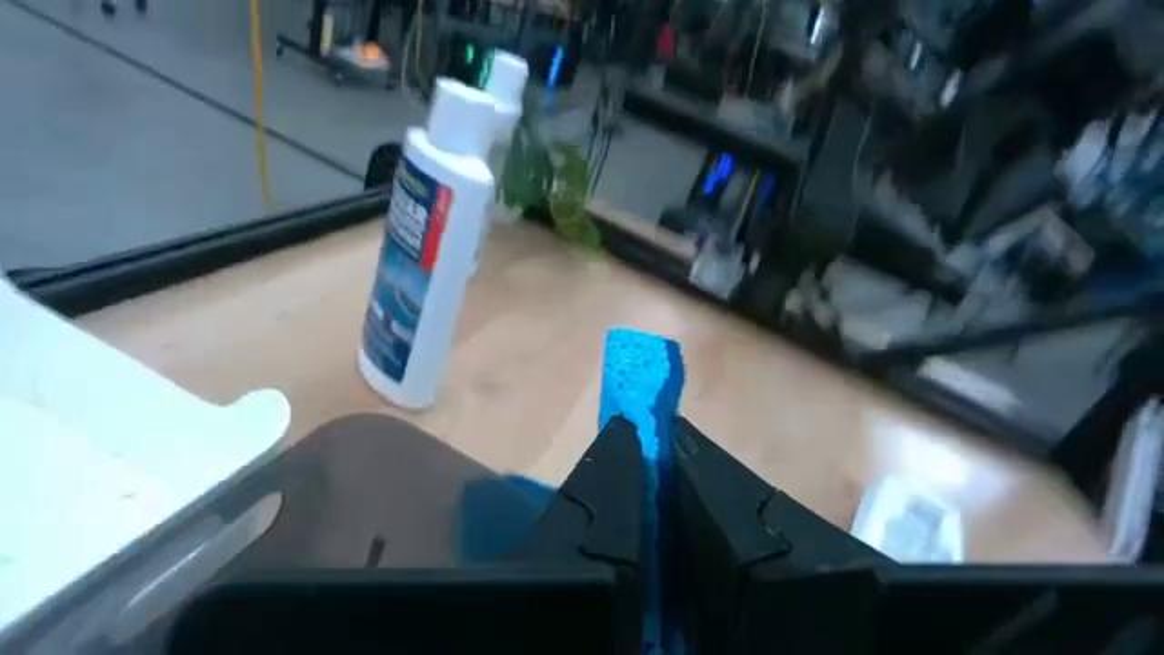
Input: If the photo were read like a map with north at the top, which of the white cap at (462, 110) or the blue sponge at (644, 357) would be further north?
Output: The white cap
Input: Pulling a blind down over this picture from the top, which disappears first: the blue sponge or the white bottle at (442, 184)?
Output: The white bottle
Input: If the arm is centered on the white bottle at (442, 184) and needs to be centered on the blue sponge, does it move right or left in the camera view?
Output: Right
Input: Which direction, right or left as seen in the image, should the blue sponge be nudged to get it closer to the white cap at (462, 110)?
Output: Left
